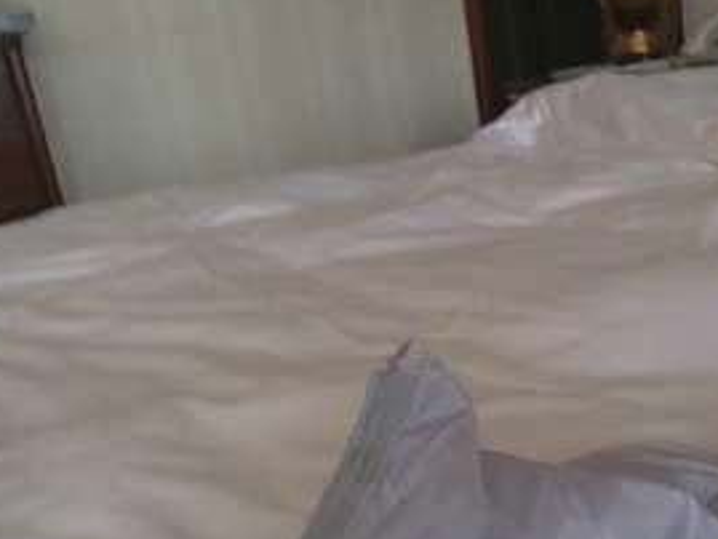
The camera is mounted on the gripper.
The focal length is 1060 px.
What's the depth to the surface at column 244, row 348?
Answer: 804mm
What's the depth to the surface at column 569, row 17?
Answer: 3840mm
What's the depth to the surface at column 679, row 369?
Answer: 648mm
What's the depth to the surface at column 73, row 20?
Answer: 3419mm
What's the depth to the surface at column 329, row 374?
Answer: 694mm
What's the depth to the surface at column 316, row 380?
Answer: 692mm
